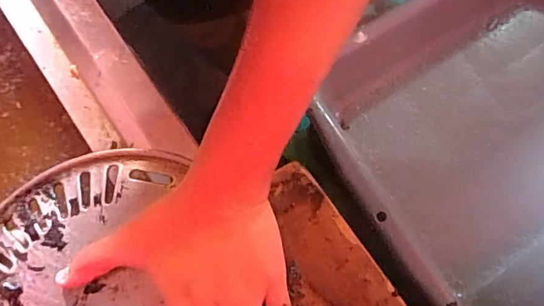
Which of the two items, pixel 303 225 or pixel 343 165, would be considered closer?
pixel 303 225

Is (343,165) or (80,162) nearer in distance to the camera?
(80,162)

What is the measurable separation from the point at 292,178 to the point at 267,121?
0.068 metres

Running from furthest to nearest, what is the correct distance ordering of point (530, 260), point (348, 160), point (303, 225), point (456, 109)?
point (456, 109)
point (530, 260)
point (348, 160)
point (303, 225)

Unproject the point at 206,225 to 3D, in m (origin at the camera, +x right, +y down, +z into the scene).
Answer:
(-0.040, 0.045, 0.296)

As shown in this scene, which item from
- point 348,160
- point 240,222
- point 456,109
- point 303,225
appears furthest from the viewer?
point 456,109

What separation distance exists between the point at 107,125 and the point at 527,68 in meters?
0.619

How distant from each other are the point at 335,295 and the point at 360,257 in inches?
1.28

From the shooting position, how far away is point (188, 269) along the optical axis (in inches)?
11.55

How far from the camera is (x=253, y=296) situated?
0.300 metres

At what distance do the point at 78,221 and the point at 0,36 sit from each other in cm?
27.7

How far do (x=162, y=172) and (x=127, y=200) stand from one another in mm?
31

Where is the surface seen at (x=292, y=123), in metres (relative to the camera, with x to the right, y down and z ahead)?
(0.015, -0.020, 0.302)

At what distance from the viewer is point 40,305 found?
332mm

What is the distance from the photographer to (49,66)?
425mm

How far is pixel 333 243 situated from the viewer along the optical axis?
331mm

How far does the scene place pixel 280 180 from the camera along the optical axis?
346 mm

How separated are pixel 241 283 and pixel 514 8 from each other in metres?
0.633

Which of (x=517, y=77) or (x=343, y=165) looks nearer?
(x=343, y=165)

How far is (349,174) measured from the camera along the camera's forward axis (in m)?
0.476

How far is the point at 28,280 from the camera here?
339mm

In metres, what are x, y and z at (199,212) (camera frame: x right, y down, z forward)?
(-0.045, 0.037, 0.297)

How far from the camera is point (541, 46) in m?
0.664
